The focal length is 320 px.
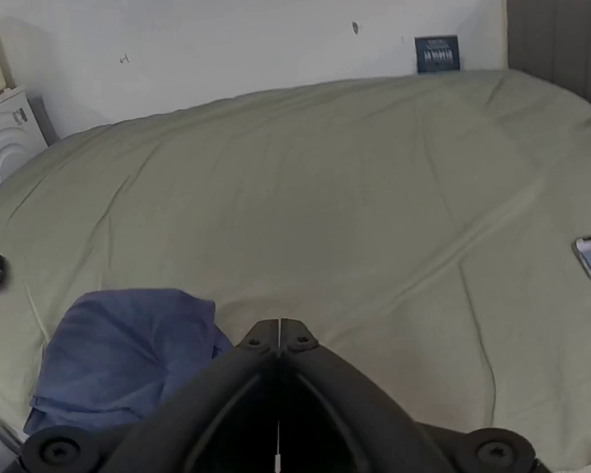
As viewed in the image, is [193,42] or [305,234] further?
[193,42]

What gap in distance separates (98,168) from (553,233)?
3.408ft

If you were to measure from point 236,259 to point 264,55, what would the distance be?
0.975 m

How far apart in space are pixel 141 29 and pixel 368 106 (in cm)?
100.7

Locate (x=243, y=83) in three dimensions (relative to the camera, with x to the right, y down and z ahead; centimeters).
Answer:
(-20.8, -60.8, 115.9)

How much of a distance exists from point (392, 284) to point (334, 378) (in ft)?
0.956

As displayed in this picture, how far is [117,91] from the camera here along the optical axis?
3.951 feet

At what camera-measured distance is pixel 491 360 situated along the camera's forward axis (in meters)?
0.259

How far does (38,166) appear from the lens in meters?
0.943

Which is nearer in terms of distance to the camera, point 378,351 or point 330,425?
point 330,425

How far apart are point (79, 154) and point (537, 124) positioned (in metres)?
1.368

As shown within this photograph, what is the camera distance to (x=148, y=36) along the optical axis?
1039 mm

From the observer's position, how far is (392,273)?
36.4cm

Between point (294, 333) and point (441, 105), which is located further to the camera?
point (441, 105)

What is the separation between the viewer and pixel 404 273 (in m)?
0.360

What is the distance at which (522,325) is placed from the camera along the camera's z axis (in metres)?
0.274

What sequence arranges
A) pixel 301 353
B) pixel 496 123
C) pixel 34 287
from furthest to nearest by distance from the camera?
1. pixel 496 123
2. pixel 34 287
3. pixel 301 353

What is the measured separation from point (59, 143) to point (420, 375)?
153.6 cm

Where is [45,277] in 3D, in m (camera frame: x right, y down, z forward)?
(-0.439, 0.090, 0.451)

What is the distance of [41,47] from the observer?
1050 millimetres

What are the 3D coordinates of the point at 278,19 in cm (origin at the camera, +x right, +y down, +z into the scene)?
(-5.8, -79.4, 98.3)

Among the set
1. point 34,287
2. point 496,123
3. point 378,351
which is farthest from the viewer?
point 496,123

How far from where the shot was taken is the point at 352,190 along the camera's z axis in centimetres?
49.7
